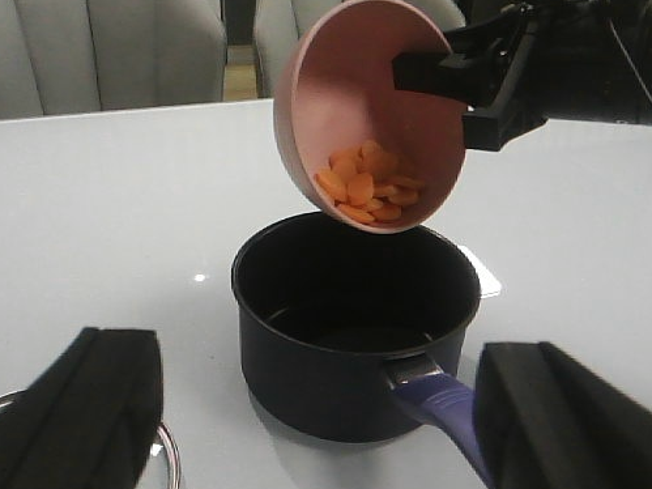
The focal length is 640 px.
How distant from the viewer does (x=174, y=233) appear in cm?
63.6

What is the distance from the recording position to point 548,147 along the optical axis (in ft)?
2.809

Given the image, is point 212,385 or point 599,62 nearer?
point 599,62

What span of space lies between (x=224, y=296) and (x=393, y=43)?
0.880ft

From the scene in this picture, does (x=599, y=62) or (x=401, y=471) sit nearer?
(x=599, y=62)

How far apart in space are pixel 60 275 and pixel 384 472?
1.101 ft

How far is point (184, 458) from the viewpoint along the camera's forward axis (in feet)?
1.366

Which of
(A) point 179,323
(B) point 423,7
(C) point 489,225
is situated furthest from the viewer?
(B) point 423,7

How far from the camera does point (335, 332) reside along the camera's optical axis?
514 mm

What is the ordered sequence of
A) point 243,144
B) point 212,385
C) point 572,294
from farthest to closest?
point 243,144, point 572,294, point 212,385

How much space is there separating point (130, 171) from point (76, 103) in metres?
0.663

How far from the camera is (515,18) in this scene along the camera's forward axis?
36.1 cm

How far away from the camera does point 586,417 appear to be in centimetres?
8.4

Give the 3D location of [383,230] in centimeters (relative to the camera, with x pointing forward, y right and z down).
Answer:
(37.1, 3.3, -0.8)

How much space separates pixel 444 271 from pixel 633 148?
529 mm

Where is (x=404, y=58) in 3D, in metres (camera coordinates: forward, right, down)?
(0.388, 0.048, -0.113)

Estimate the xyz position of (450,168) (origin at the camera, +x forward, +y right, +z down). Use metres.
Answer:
(0.397, 0.077, -0.047)

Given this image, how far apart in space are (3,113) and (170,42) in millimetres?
341

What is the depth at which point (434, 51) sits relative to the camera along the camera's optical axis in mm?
386

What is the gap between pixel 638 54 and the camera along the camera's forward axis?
32.2 cm

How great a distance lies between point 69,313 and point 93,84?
3.001 feet

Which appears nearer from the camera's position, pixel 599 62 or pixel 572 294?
pixel 599 62

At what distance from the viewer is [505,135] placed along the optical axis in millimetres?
326
